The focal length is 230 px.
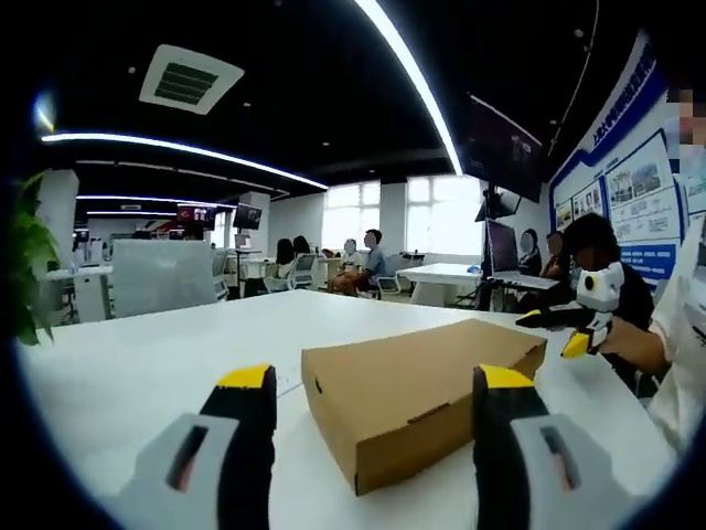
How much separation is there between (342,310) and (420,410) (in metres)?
0.639

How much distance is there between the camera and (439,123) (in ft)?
7.914

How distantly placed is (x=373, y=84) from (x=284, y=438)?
2.933 m

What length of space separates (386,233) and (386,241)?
177 millimetres

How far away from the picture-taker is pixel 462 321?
36.6 cm

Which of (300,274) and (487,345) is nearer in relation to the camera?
(487,345)

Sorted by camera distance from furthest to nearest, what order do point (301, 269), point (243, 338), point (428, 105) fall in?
1. point (301, 269)
2. point (428, 105)
3. point (243, 338)

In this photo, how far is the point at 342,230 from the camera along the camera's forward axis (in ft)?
18.560

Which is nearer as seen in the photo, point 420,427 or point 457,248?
point 420,427

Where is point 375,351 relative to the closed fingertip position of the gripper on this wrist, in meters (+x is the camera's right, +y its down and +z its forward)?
(0.009, 0.046, 0.132)

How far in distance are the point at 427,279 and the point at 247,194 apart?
207.54 inches

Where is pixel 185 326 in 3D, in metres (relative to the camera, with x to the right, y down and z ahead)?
(-0.490, 0.155, 0.459)

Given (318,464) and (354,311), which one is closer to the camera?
(318,464)

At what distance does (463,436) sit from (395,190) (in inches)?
211.88

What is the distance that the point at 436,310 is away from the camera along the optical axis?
31.39 inches

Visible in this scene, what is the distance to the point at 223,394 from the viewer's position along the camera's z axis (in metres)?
0.069

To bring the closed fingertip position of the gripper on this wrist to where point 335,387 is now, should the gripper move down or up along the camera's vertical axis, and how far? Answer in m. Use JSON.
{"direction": "down", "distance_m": 0.051}

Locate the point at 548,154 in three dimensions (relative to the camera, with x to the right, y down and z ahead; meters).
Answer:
(3.221, -2.052, 2.858)

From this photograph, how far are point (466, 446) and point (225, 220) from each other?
6261mm

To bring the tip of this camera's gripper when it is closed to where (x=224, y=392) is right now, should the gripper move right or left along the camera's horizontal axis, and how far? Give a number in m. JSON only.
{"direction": "left", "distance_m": 0.056}

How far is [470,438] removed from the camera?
18.7cm

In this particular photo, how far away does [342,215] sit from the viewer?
5.661 meters

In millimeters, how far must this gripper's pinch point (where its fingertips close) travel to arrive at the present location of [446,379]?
112

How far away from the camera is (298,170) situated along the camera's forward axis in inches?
183.44

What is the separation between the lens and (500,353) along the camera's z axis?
0.231 m

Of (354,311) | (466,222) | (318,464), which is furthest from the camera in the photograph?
(466,222)

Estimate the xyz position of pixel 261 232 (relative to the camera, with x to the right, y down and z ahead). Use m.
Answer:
(-2.822, -0.934, 5.563)
